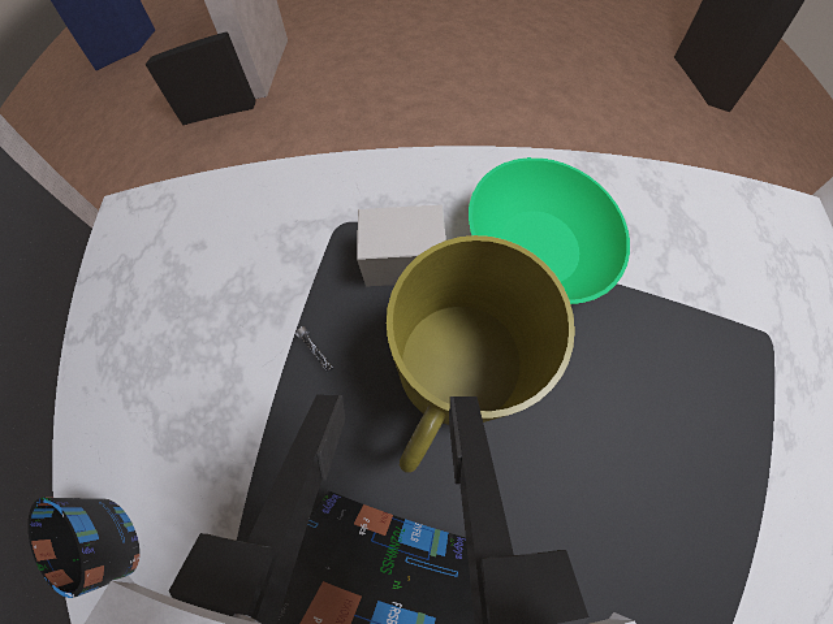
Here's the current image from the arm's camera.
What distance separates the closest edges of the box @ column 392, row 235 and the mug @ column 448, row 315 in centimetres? approximately 1.9 cm
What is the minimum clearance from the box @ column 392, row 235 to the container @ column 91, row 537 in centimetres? approximately 29.2 cm
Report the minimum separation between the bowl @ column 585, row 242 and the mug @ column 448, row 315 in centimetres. approximately 0.8 cm
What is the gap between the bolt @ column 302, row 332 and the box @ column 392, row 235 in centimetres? approximately 5.6 cm
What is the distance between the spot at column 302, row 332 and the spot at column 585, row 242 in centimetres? approximately 23.9 cm
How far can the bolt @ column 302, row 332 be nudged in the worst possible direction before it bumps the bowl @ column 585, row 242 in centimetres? approximately 13.1 cm
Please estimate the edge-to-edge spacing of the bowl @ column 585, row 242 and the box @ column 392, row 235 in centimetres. approximately 1.8 cm
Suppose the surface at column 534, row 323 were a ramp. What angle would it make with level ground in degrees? approximately 90 deg
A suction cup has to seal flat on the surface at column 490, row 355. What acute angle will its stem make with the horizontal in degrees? approximately 90 deg
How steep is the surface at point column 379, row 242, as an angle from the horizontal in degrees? approximately 0 deg
